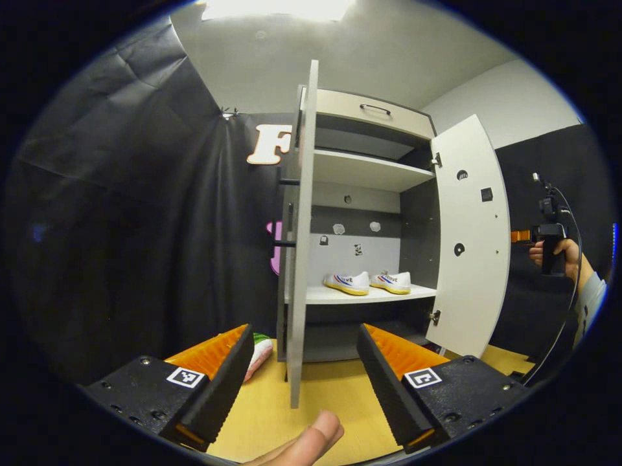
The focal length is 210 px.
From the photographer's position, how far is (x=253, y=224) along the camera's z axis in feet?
2.90

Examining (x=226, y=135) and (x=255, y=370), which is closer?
(x=255, y=370)

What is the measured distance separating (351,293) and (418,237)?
34.8 cm

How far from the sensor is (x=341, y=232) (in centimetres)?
74.8

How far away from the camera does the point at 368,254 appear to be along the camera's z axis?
766mm

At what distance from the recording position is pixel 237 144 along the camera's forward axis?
2.994 feet

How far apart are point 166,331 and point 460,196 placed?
102.3 cm

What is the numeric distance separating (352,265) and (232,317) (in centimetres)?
60.1

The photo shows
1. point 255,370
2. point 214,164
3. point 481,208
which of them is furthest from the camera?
point 214,164

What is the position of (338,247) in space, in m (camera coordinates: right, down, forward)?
(0.100, 0.060, 0.745)

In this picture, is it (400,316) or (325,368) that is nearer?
(325,368)

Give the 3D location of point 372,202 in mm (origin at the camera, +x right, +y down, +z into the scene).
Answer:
(241, -134, 780)

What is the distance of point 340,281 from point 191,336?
2.063ft

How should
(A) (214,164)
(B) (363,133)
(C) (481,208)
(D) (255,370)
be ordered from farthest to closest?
(A) (214,164), (B) (363,133), (D) (255,370), (C) (481,208)

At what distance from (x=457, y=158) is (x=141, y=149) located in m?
0.92

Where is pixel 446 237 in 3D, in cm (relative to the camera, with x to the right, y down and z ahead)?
(40.3, 1.6, 51.9)

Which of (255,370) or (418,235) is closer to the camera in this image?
(255,370)

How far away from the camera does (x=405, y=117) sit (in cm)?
59.7

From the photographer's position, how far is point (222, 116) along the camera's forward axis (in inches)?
35.73

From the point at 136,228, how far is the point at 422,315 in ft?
3.01

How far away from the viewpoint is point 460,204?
464 mm

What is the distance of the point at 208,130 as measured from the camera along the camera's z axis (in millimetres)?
794

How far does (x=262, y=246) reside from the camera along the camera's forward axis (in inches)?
34.92
